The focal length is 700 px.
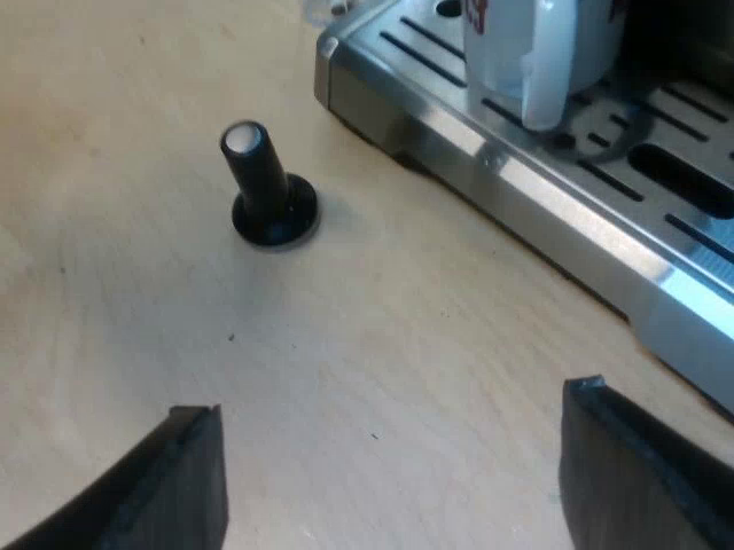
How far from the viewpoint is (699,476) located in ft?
0.27

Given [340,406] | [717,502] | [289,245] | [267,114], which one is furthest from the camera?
[267,114]

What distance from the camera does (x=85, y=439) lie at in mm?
349

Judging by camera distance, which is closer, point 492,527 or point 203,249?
point 492,527

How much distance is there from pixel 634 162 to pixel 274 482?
228 millimetres

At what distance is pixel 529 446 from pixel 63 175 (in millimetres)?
326

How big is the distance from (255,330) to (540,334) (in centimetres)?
14.7

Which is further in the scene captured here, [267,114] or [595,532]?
[267,114]

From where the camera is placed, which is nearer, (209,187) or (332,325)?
(332,325)

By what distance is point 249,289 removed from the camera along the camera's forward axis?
384mm

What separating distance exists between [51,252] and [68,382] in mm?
89

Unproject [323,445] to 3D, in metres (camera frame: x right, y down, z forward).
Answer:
(-0.025, 0.075, 0.333)

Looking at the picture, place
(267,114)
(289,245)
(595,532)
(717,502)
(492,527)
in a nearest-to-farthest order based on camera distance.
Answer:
1. (717,502)
2. (595,532)
3. (492,527)
4. (289,245)
5. (267,114)

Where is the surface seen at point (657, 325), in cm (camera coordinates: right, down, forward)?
(12.2, 1.7, 30.6)

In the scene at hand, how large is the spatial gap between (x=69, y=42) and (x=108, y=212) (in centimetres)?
17.0

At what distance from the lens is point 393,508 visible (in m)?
0.31

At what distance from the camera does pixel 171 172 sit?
436 mm

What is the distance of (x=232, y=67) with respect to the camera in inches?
18.90

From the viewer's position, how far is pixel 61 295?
396 mm

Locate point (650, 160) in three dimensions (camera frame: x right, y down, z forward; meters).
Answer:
(0.130, -0.061, 0.337)

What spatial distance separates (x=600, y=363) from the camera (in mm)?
339

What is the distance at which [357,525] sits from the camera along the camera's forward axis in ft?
1.02

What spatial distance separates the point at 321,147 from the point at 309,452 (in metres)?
0.19
